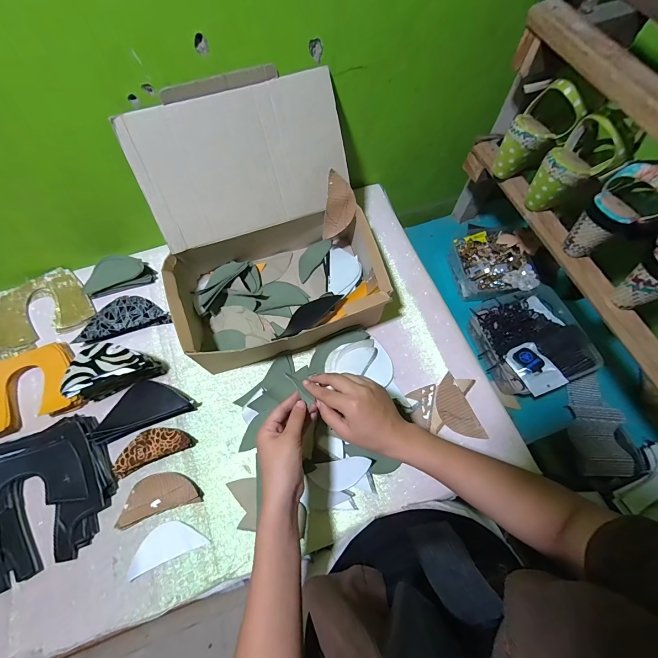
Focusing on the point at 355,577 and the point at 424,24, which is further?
the point at 424,24

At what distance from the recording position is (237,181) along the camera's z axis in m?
0.50

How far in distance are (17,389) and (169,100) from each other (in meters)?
0.52

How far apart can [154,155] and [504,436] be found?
2.204ft

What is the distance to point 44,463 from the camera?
0.47 m

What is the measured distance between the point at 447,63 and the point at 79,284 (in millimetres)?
778

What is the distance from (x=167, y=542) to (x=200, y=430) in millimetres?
156

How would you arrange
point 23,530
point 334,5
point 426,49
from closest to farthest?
point 334,5, point 23,530, point 426,49

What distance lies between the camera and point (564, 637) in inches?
7.05

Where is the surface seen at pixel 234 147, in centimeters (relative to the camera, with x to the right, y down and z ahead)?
(-14.4, -27.7, 48.1)

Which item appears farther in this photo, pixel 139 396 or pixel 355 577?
pixel 139 396

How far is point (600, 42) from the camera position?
0.38 m

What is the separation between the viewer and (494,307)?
674mm

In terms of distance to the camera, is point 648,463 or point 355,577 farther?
point 648,463

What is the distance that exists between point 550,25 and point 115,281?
2.527ft

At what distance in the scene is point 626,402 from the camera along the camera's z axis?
2.088ft

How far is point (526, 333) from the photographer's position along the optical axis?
638 millimetres

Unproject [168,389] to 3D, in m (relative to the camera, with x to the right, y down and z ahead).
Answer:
(-0.263, 0.100, 0.516)

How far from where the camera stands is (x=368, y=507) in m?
0.47

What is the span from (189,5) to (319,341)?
0.49 m

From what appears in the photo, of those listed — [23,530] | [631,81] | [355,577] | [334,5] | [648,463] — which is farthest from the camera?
[648,463]

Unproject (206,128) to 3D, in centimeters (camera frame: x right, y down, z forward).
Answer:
(-17.9, -29.3, 46.2)

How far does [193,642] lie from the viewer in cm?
95.7
